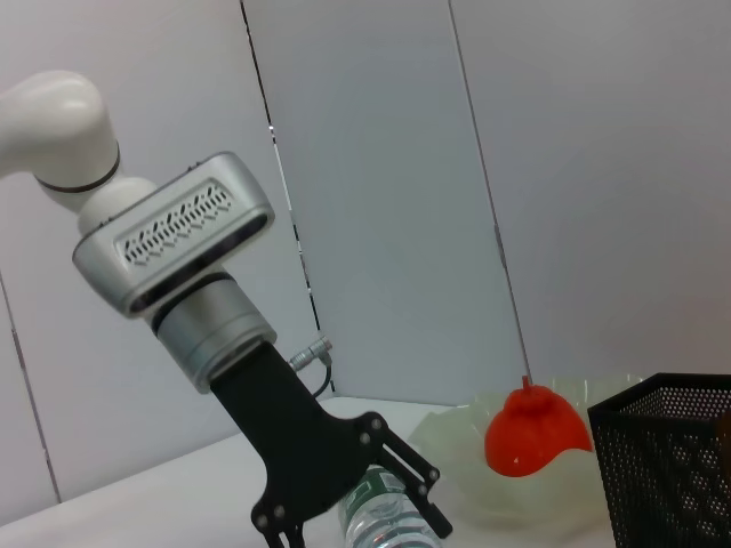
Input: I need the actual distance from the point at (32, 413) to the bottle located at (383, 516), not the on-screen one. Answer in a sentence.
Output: I get 57.6 cm.
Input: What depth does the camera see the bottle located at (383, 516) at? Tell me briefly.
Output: Close to 44.3 cm.
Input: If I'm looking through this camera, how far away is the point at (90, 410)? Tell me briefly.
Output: Close to 87.9 cm.
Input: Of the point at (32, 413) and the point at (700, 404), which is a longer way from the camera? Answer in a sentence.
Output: The farther one is the point at (32, 413).
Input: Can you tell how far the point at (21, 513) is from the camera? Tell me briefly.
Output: Roughly 82.3 cm.
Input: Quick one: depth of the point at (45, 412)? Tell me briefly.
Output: Estimated at 84.9 cm.
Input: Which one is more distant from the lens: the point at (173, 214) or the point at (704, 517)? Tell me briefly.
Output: the point at (173, 214)
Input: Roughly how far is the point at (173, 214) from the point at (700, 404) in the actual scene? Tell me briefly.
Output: approx 32.4 cm
